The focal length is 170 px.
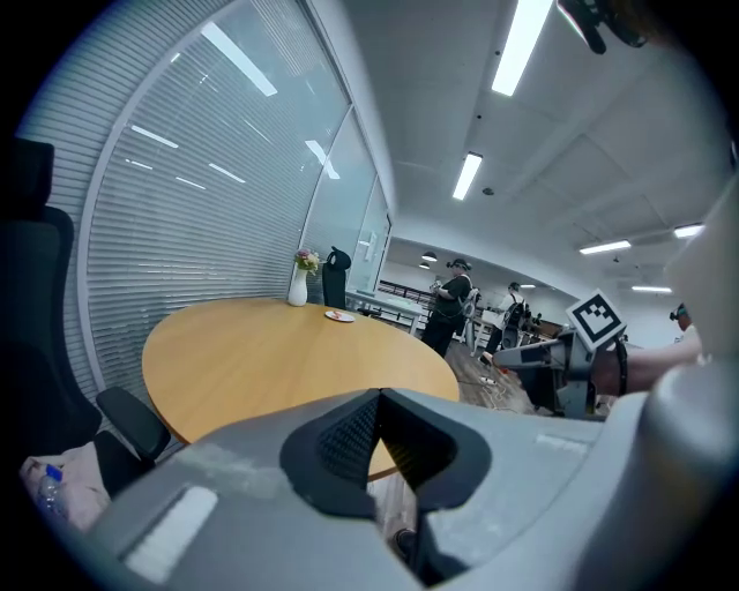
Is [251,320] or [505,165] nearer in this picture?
[251,320]

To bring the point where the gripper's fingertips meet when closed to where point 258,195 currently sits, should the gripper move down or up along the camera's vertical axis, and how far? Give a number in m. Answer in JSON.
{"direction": "up", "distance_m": 0.562}

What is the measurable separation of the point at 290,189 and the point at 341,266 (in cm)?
72.7

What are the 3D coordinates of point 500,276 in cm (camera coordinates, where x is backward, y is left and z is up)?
(-420.7, -358.0, 59.6)

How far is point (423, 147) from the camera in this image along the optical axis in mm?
2242

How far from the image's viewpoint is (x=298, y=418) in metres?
0.07

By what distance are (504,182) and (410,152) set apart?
1.77 meters

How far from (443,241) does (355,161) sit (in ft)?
10.04

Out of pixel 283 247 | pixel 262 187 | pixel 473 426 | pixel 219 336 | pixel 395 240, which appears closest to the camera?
pixel 473 426

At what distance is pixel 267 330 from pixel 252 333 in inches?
2.03

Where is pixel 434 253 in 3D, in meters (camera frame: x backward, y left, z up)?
(-4.444, -1.675, 1.194)

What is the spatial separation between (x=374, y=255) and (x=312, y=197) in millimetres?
2190

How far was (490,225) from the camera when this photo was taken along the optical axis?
356.2 cm

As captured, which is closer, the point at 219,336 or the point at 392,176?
the point at 219,336

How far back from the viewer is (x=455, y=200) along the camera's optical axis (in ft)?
11.55

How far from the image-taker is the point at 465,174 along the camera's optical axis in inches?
83.21

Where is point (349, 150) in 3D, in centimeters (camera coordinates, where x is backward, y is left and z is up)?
(-129.8, 20.9, 134.0)

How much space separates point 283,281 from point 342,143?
1.23 meters

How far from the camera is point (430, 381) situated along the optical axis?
45.5 centimetres

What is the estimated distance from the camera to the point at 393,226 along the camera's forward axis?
4.06m

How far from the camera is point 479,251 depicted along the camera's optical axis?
3.71 meters

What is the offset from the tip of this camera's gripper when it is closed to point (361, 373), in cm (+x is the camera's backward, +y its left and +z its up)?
(-31.0, 3.4, -13.9)

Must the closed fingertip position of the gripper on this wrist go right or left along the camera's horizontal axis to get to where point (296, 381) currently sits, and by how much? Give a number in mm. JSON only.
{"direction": "left", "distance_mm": 162}

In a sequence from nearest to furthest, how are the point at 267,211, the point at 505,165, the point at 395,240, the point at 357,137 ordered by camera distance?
the point at 267,211
the point at 357,137
the point at 505,165
the point at 395,240

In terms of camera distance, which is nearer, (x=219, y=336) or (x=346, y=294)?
(x=219, y=336)

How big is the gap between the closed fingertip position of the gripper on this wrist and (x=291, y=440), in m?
0.07

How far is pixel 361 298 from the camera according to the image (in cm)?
204.8
